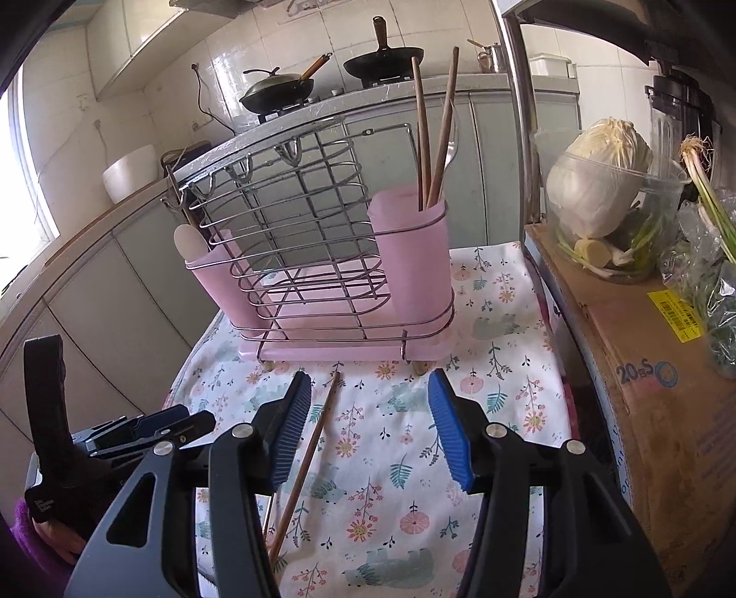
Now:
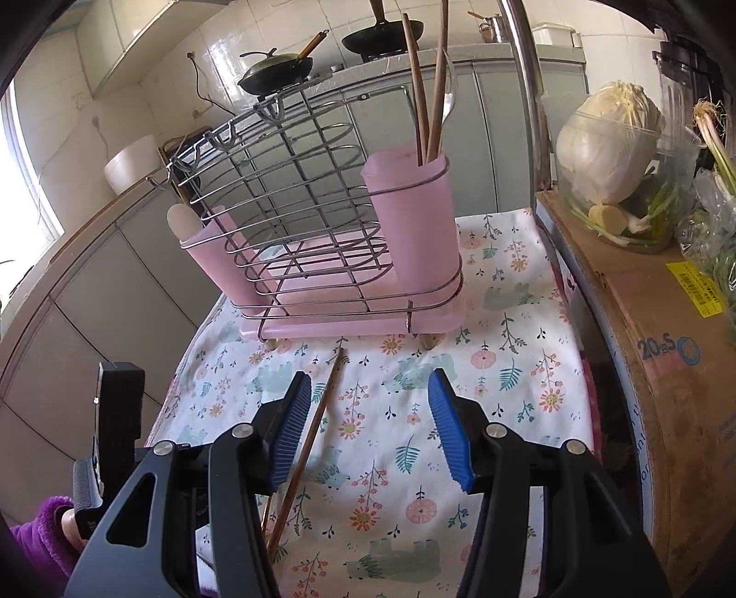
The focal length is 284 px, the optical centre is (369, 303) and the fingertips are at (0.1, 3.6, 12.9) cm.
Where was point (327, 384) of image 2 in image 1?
[324, 405]
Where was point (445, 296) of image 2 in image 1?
[438, 326]
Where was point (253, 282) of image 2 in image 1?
[255, 306]
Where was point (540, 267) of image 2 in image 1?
[527, 299]
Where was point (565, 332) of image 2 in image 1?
[548, 360]
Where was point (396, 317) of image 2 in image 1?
[391, 344]
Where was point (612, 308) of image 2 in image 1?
[593, 336]
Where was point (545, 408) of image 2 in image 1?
[528, 429]
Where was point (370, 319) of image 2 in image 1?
[366, 345]
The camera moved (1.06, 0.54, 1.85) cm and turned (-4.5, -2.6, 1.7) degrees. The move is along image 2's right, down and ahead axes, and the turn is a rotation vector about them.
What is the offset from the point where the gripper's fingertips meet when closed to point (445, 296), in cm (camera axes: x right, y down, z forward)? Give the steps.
In image 1: (438, 326)
Lens distortion: small
Without the rotation = (438, 326) rotated by (4.5, 2.6, -1.7) degrees = (452, 302)
Disparity in x = 452 - 445 = 7 px, too small to triangulate
Depth ≈ 23.8 cm
Right of the camera = (x - centre x) · depth / focal length = (445 - 369) · 23.8 / 284 = 6.4 cm
Down from the camera = (y - centre y) · depth / focal length = (296 - 303) · 23.8 / 284 = -0.6 cm
From the fingertips = (right, down, depth) - fingertips = (6.4, -0.6, 23.8) - (0.1, 3.6, 12.9) = (6.3, -4.2, 10.9) cm
Is that point where the fingertips would close? no
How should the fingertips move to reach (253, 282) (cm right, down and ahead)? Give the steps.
In image 1: (255, 306)
Lens distortion: too large to triangulate
Depth ≈ 29.4 cm
Right of the camera ≈ -12.9 cm
Down from the camera ≈ -2.3 cm
From the fingertips = (right, down, depth) - fingertips = (-12.9, -2.3, 29.4) - (0.1, 3.6, 12.9) = (-13.0, -5.9, 16.5) cm
Is that point where the fingertips would close? no
